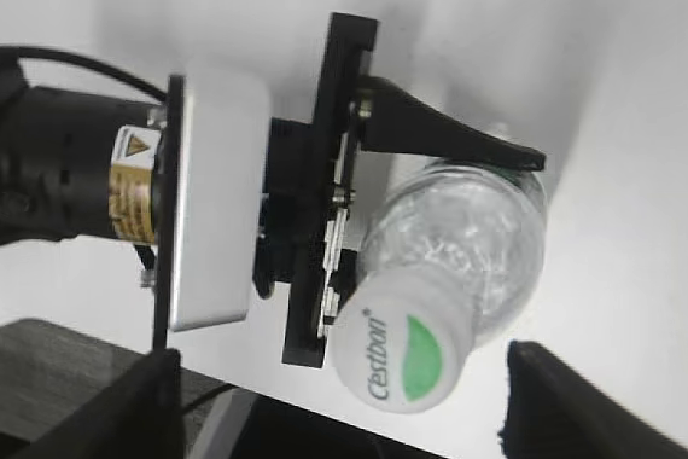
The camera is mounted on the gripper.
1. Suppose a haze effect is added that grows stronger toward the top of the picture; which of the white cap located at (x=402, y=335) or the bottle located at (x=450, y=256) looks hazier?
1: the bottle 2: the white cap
1: the bottle
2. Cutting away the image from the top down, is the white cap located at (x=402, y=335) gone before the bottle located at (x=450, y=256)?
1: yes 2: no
2: no
